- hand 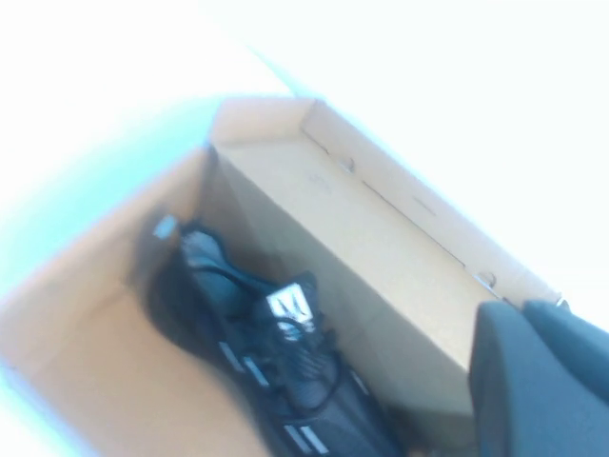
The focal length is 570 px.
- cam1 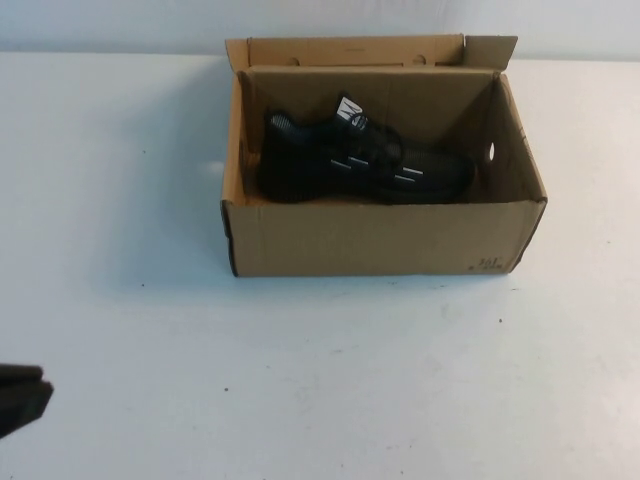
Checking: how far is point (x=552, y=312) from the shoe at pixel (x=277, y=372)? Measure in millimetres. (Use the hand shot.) 343
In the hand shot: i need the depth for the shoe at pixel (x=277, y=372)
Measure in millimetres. 434
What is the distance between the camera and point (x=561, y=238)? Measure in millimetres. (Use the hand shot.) 561
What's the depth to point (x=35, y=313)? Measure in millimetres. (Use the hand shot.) 399
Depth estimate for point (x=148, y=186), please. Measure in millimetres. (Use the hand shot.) 411
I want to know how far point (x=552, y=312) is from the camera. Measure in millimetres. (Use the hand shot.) 110
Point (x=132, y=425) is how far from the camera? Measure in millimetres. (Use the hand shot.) 451
